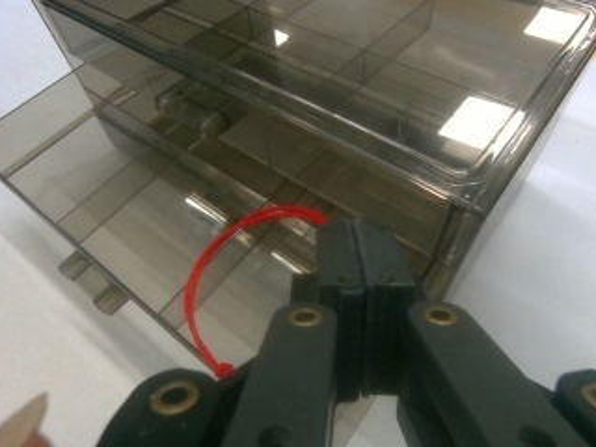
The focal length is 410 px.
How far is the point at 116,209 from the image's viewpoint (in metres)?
0.245

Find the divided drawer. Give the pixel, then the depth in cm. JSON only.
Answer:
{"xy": [107, 200], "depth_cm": 25.0}

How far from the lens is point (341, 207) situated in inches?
5.77

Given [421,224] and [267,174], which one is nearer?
[421,224]

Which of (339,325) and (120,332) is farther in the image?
(120,332)

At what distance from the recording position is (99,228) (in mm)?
239

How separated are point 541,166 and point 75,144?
0.923ft

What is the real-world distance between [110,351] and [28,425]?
4.2 cm

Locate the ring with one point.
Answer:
(190, 297)

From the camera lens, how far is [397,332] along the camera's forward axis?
7.8 centimetres

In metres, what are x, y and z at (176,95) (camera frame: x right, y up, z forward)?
(-0.049, 0.052, 0.167)

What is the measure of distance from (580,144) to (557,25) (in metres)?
0.119

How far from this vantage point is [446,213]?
0.362 feet

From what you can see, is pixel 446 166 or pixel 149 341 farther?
pixel 149 341

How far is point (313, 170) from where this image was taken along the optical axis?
14.2 centimetres

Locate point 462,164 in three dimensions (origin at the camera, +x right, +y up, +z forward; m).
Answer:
(0.047, 0.017, 0.113)

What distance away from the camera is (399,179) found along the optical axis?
0.376ft

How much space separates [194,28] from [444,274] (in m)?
0.187

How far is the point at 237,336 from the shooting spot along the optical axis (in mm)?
196
